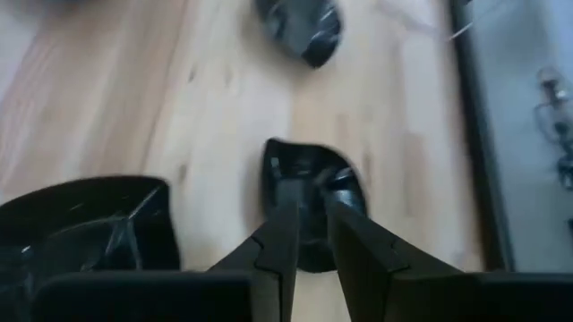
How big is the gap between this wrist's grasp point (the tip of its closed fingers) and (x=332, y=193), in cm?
10.3

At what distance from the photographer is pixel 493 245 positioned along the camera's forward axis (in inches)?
11.42

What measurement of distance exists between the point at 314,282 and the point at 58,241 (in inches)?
6.24

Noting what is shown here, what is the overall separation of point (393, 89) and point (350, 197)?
16.0 centimetres

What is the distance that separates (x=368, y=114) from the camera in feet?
0.936

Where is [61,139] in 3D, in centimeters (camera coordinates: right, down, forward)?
(-13.3, -1.4, 17.0)

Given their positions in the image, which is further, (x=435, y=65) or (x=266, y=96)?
(x=435, y=65)

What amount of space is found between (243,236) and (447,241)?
20.6cm

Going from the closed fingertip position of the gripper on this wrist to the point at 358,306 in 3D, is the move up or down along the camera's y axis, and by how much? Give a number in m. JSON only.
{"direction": "down", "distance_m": 0.020}

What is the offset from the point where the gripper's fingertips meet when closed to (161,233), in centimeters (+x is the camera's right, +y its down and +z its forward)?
(-7.9, 2.0, 4.9)

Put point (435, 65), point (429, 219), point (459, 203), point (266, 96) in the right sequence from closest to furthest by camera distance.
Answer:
point (266, 96), point (429, 219), point (459, 203), point (435, 65)

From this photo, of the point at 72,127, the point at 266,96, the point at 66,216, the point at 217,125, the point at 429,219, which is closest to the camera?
the point at 66,216

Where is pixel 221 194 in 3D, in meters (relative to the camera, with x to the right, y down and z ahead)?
(-0.045, 0.022, 0.202)

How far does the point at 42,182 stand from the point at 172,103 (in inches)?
3.48

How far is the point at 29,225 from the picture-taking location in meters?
0.132

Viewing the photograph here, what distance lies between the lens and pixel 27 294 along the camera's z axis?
13.1 centimetres

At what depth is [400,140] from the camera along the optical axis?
0.965 feet

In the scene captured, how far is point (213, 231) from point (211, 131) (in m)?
0.071

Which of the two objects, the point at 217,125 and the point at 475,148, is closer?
the point at 217,125

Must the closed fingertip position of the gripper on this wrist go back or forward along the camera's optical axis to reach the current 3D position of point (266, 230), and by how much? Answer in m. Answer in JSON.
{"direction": "back", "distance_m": 0.030}

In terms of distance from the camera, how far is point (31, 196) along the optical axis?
136 mm

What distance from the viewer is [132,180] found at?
0.159 metres

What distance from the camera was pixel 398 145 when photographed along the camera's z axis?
29.1 centimetres

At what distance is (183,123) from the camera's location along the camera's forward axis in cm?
20.5

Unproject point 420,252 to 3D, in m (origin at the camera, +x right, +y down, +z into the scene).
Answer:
(0.031, 0.021, 0.067)

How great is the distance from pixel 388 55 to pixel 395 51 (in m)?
0.016
